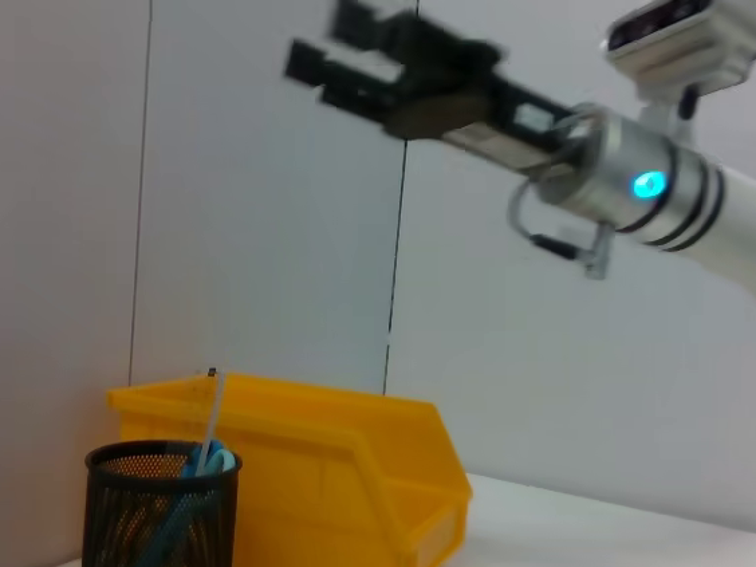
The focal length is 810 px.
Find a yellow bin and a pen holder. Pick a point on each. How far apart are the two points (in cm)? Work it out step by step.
Yellow bin: at (355, 489), depth ≈ 47.5 cm
Pen holder: at (160, 528), depth ≈ 41.2 cm
Offset across the image ≈ 9.9 cm
Depth offset = 47.5 - 41.2 = 6.3 cm
Straight-line distance = sqrt(offset across the image^2 + depth offset^2) = sqrt(9.9^2 + 6.3^2) = 11.7 cm
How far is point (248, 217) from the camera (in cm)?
69.9
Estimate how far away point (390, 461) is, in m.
0.603
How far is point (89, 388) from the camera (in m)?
0.566
